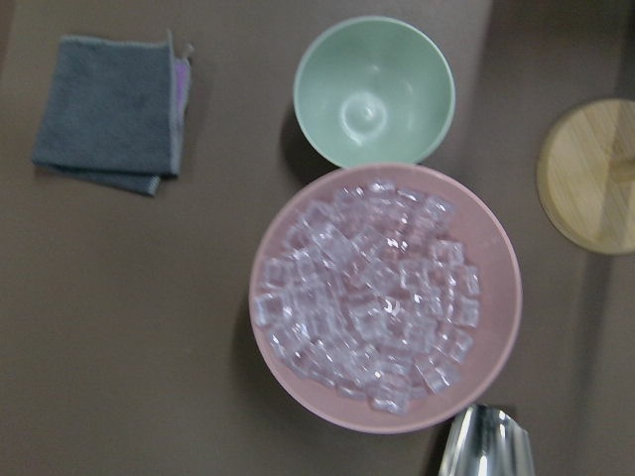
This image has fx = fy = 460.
pixel (438, 210) range from camera ... 37.1 cm
Euclidean distance pixel (415, 119) to pixel (173, 372) ... 32.0 cm
sensor-to-pixel (24, 160) distance ... 42.4 cm
pixel (173, 372) distance to camera ... 42.0 cm
